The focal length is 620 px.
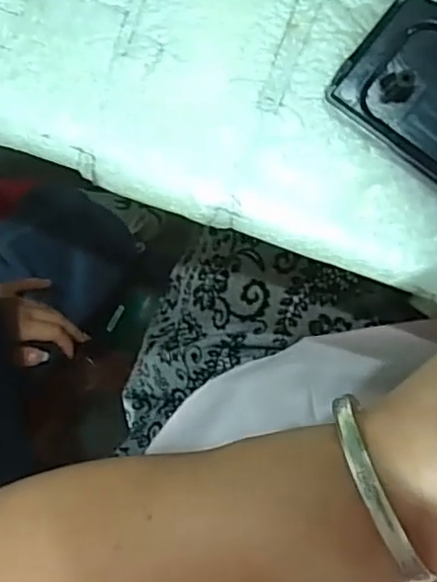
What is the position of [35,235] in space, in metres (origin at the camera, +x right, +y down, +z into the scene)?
(-0.214, -0.065, 0.709)

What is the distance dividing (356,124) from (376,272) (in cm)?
5.7

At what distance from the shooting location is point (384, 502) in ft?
0.604

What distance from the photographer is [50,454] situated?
81.2 cm

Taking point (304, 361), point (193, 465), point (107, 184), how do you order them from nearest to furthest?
point (193, 465), point (107, 184), point (304, 361)

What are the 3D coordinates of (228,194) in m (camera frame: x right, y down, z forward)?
(0.004, -0.038, 0.239)

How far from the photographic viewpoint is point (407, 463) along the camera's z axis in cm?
18.0

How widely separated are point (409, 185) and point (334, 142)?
1.25 inches

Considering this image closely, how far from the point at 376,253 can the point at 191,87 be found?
9.5 cm

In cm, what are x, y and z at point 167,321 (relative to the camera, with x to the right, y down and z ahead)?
(-3.6, 2.1, 44.2)

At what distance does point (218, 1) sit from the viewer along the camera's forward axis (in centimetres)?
22.7

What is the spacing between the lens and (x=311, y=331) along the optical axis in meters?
0.365

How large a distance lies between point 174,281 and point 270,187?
0.716 ft

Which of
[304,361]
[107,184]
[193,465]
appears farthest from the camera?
[304,361]

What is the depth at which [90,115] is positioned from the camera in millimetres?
237

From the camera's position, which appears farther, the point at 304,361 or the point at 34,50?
the point at 304,361

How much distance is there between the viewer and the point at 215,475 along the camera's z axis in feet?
0.709

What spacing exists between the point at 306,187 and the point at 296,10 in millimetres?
67

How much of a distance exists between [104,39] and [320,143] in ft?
0.308

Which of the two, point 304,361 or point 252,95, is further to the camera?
point 304,361

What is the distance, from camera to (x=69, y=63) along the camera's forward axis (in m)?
0.234

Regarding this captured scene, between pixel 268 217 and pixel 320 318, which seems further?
pixel 320 318

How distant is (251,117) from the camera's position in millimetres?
232
